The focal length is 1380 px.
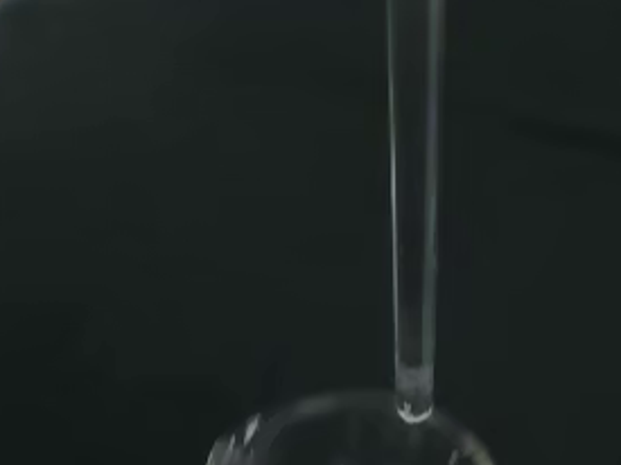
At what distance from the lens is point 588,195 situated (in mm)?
571

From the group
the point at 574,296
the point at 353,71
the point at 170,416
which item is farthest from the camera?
the point at 353,71

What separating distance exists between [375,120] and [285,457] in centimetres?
28.3

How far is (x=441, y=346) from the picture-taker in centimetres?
50.7

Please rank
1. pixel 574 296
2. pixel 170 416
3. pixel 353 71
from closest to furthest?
pixel 170 416, pixel 574 296, pixel 353 71

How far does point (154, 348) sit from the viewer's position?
510 millimetres

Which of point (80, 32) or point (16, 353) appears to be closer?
point (16, 353)

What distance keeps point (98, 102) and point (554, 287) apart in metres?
0.230

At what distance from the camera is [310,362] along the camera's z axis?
19.83 inches

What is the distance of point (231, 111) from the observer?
62.2cm

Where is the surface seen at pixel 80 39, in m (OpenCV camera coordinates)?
(-0.114, -0.096, 0.674)

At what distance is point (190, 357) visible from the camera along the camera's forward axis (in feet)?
1.660

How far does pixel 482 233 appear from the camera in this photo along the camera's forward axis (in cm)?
55.4

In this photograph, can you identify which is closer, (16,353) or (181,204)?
(16,353)

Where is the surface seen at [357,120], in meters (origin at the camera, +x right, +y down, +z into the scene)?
(0.021, -0.050, 0.615)

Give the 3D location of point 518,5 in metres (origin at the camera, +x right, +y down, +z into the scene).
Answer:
(0.102, -0.112, 0.684)

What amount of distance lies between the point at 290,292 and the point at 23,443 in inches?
4.63

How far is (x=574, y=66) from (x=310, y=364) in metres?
0.223

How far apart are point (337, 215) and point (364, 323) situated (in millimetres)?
64

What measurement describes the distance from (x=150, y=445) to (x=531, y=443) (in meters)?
0.129

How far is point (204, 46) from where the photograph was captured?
0.665 metres

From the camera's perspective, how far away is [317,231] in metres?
0.559

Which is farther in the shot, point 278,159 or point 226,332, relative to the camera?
point 278,159
